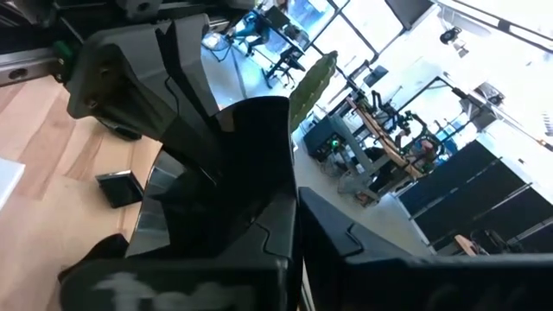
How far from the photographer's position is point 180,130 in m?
0.140

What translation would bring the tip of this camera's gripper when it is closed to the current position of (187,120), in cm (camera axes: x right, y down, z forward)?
(-5.4, -3.5, 2.7)

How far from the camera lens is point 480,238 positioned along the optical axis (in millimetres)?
2905

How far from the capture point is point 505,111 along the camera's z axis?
4.269m

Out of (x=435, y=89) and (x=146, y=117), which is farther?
(x=435, y=89)

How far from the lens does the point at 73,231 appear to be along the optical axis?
1.184 ft

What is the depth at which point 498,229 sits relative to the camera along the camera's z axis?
4.038 metres

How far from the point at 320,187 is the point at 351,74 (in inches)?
96.19

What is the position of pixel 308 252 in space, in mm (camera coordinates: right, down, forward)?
(10, 31, 89)

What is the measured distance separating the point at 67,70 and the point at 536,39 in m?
3.621

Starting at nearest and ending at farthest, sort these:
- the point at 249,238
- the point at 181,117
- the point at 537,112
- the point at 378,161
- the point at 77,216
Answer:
the point at 249,238, the point at 181,117, the point at 77,216, the point at 378,161, the point at 537,112

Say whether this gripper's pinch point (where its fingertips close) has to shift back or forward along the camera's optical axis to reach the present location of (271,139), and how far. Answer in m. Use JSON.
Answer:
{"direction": "forward", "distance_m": 0.026}

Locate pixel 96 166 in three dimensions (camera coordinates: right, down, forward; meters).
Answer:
(-0.290, 0.021, 0.451)

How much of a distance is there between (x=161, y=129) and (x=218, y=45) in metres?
4.363

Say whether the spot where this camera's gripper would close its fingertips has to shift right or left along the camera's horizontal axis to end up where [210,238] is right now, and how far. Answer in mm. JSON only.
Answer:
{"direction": "left", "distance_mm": 45}

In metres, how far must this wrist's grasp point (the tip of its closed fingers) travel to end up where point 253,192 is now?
0.038

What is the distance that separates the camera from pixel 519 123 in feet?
13.584

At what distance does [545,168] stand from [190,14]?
211.37 inches

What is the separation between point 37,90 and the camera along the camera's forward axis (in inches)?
18.50

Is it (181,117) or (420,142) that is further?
(420,142)

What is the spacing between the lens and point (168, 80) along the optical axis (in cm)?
13.5

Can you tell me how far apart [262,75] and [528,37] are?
135.73 inches

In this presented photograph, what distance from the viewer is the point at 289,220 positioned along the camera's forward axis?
7.5 centimetres

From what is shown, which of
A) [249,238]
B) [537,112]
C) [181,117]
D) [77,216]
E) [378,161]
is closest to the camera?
[249,238]

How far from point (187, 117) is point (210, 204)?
4.9 cm

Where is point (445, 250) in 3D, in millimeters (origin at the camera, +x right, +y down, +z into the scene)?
(1641, 934, 2686)

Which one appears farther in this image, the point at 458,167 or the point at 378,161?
the point at 458,167
